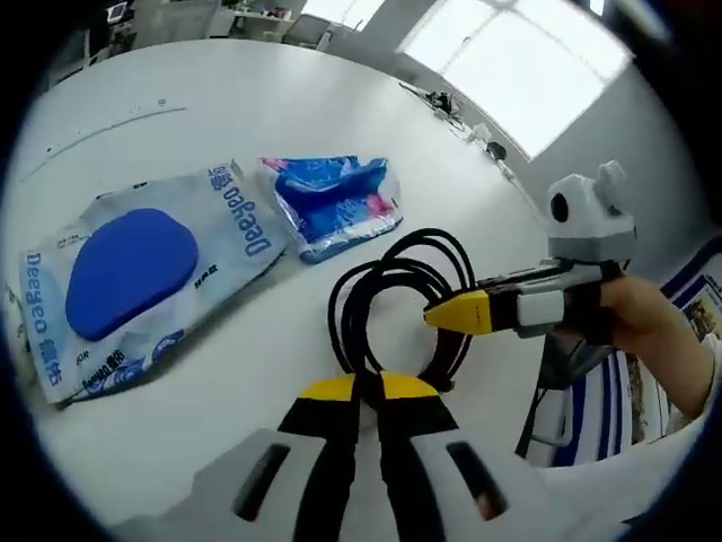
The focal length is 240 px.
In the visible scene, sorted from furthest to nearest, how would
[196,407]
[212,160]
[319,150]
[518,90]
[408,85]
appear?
[518,90] > [408,85] > [319,150] > [212,160] > [196,407]

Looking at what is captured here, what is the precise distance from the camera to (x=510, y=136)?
1.506 m

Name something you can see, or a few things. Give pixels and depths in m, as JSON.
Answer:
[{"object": "white counter", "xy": [203, 101], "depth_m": 0.199}]

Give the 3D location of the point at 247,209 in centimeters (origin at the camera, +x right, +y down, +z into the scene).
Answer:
(-7.9, -3.8, 13.8)

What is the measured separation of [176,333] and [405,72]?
8.621ft

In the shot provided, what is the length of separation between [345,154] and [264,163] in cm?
13.0

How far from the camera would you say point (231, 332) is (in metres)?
0.121

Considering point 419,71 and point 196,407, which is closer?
point 196,407

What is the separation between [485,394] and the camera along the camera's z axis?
196mm

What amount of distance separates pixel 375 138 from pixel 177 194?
1.039ft

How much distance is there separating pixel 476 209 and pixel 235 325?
1.451 feet

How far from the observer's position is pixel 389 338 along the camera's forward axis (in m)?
0.177

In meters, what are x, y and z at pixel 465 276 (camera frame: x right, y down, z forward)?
(0.118, 0.009, 0.275)

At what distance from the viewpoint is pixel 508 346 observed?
0.257 metres

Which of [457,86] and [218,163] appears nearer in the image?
[218,163]

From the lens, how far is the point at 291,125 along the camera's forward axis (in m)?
0.255

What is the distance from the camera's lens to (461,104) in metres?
1.113

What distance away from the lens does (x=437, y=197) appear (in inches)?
13.60
